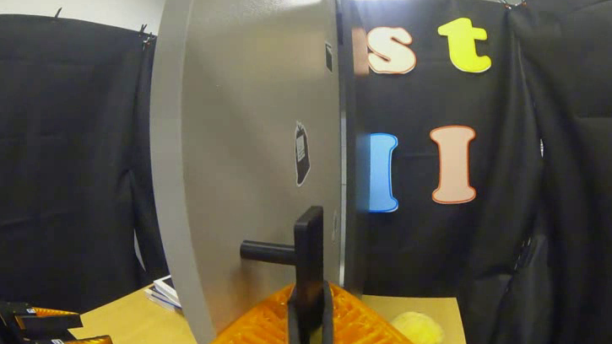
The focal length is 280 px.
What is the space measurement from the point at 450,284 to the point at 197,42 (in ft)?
3.561

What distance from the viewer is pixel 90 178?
3.164 ft

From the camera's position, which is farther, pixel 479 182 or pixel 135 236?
pixel 135 236

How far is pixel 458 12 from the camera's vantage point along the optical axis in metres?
0.743

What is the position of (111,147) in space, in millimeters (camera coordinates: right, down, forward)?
(-966, -141, 1076)

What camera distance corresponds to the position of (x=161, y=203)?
0.097 meters

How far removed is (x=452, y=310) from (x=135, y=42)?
2122 millimetres

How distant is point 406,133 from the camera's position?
0.844m

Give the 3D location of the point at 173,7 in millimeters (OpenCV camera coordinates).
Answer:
(-57, -80, 84)

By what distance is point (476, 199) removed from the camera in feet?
2.589

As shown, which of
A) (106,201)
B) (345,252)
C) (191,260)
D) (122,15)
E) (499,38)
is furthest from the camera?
(122,15)

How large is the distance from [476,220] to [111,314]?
56.32 inches

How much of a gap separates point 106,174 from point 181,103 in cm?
132.7

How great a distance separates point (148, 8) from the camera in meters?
1.461

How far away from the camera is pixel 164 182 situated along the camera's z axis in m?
0.095

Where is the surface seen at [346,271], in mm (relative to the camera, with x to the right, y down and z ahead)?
(63, 177, 392)

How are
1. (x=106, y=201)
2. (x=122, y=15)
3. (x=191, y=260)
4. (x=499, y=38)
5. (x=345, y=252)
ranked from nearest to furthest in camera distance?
(x=191, y=260)
(x=345, y=252)
(x=499, y=38)
(x=106, y=201)
(x=122, y=15)

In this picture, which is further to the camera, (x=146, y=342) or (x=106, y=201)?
(x=106, y=201)

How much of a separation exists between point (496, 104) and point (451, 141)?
0.242 meters

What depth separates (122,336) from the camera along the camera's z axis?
58.2cm

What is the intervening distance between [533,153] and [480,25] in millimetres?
582

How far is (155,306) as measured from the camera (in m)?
0.809

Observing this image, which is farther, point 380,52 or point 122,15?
point 122,15
